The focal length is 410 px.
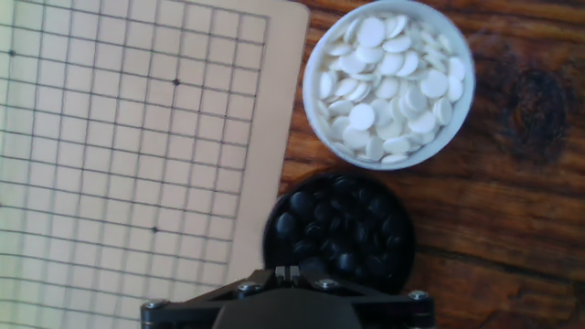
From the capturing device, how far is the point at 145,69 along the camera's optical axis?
1.176ft

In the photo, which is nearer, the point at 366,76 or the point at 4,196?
the point at 366,76

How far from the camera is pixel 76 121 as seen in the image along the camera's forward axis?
363 mm

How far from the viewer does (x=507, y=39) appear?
1.197 ft

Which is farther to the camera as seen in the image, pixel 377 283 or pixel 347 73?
pixel 377 283

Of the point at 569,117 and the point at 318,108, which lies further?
the point at 569,117

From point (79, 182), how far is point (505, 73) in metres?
0.392

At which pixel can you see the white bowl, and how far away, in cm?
(388, 82), 32.6 cm

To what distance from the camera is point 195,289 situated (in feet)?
1.268

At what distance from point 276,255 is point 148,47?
209mm

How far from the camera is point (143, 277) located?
0.384 metres

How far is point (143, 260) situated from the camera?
0.382 meters

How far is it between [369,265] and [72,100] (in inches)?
11.55

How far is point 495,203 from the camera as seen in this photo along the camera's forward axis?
0.385 metres

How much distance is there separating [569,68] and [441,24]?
14.3cm

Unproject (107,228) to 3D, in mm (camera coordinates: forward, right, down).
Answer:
(377, -171, 62)

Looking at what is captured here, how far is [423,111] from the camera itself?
33.0 cm

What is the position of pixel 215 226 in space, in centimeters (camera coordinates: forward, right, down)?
(38.0, -7.4, 6.0)

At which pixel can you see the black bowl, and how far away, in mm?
(338, 238), 348 mm
